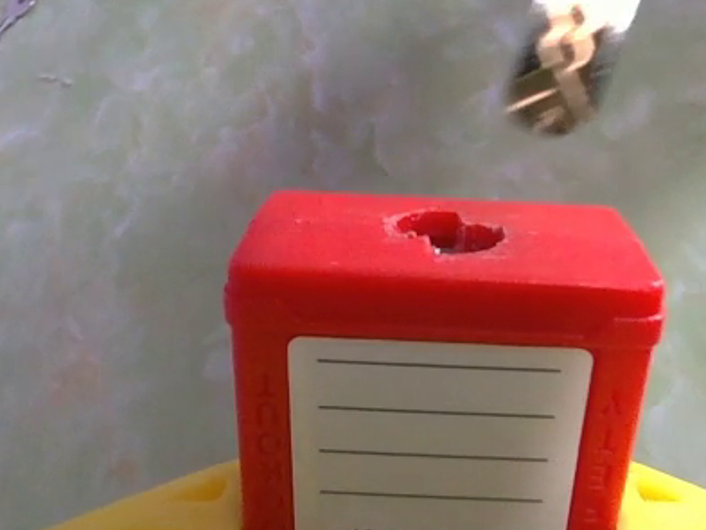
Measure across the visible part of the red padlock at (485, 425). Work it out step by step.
Real size ≈ 3.6 cm
Edge pixels: (238, 412), (634, 434)
Size in pixels = √((634 - 238)² + (434 - 412)²) = 397 px
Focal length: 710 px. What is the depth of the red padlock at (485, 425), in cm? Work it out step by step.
Distance = focal length × real size / size in pixels = 710 × 3.6 / 397 = 6.4 cm
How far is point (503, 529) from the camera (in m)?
0.07
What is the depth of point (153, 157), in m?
0.34
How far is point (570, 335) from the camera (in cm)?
6.0
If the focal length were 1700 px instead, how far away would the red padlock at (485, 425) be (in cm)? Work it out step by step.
Distance = focal length × real size / size in pixels = 1700 × 3.6 / 397 = 15.4 cm
